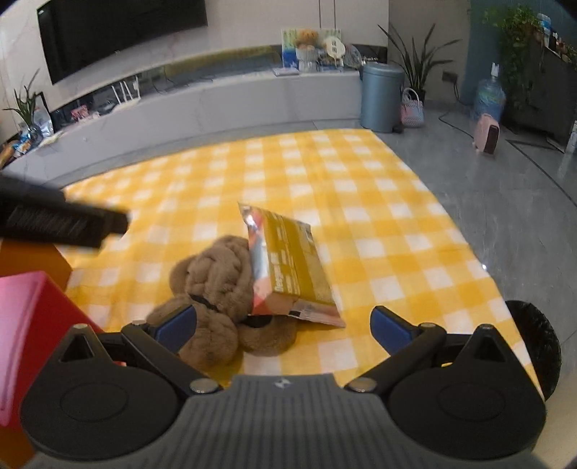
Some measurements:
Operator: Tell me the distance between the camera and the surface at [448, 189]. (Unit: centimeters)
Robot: 105 cm
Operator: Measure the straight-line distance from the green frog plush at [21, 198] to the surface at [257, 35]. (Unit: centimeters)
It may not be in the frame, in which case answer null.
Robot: null
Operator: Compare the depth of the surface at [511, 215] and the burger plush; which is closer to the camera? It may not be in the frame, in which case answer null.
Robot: null
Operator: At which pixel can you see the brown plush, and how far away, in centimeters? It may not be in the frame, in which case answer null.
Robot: [216, 284], 21 cm
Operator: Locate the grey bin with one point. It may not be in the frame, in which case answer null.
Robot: [382, 96]
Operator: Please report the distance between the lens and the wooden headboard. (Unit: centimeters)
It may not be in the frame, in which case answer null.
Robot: null
